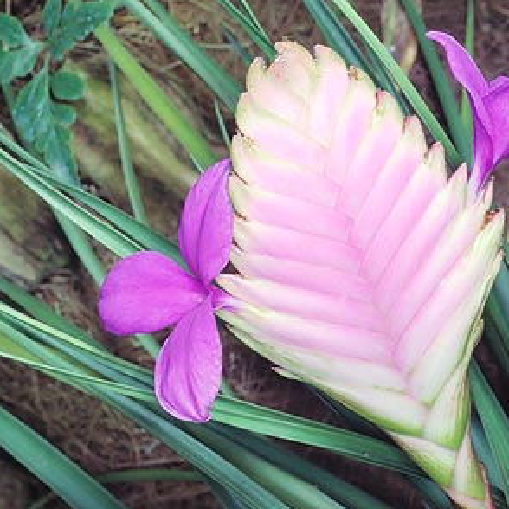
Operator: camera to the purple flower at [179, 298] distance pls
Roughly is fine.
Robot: 12 inches.
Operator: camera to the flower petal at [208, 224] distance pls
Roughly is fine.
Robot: 12 inches.
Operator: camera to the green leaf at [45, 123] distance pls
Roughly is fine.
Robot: 18 inches.
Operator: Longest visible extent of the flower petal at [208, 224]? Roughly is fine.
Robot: 1 inch.
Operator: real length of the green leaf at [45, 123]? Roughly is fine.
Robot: 1 inch.
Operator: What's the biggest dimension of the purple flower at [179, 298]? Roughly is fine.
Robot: 2 inches.
